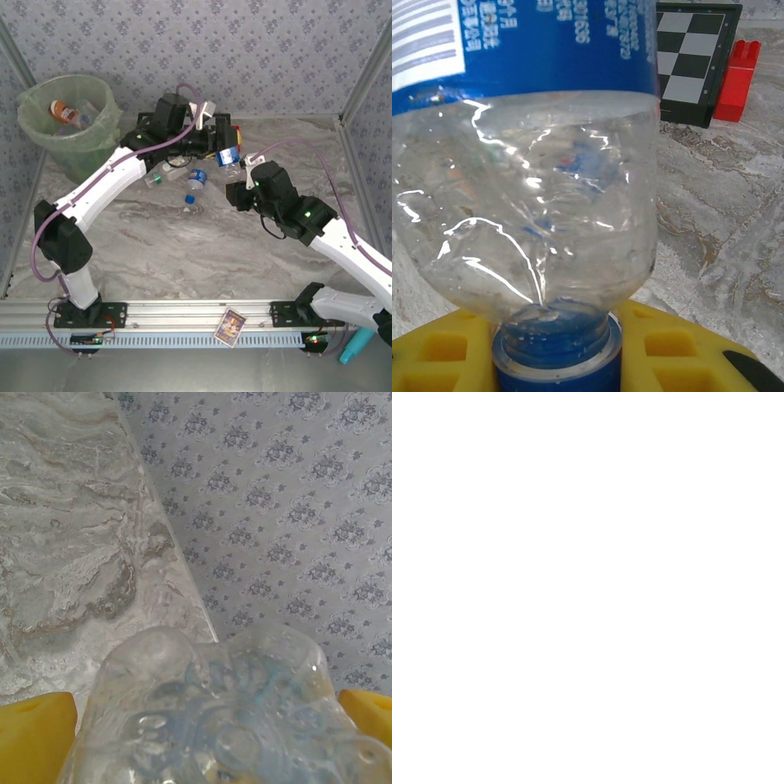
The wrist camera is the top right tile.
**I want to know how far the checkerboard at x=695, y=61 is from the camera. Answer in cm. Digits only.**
39.9

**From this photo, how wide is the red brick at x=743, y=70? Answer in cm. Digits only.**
3.0

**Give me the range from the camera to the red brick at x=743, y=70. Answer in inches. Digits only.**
15.3

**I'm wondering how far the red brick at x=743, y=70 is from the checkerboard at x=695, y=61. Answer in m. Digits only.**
0.058

